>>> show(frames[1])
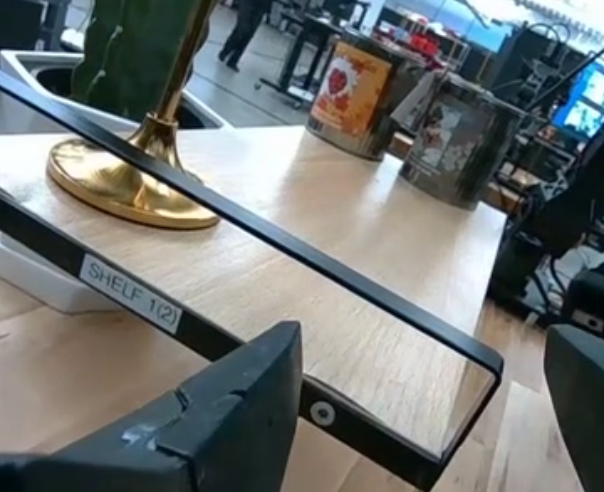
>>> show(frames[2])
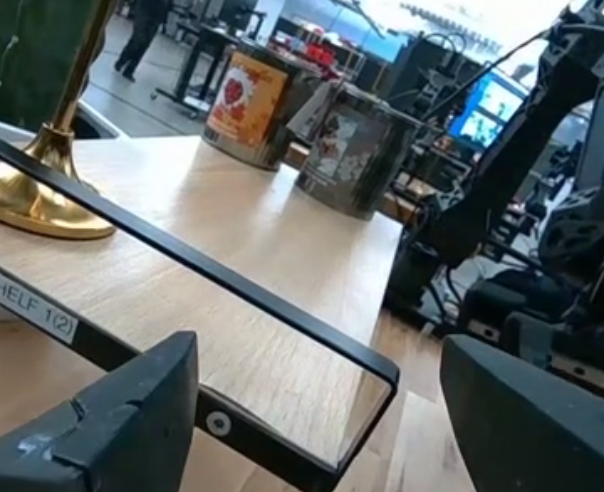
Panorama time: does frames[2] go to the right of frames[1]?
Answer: yes
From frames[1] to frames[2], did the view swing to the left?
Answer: no
